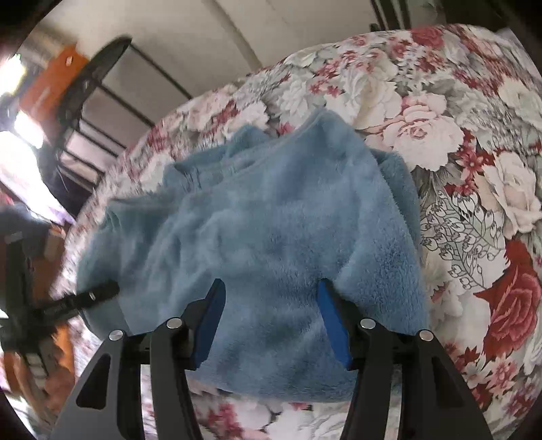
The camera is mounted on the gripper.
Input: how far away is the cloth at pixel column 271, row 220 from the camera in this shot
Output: Depth: 5.9 inches.
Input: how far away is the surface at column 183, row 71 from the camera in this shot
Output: Depth: 22.0 inches.
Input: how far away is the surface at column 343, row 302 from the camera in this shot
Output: Depth: 3.7 inches.
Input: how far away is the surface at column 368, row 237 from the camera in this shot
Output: Depth: 4.3 inches.
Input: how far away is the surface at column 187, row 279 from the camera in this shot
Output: Depth: 6.9 inches.
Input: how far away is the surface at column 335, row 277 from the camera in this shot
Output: Depth: 4.7 inches.
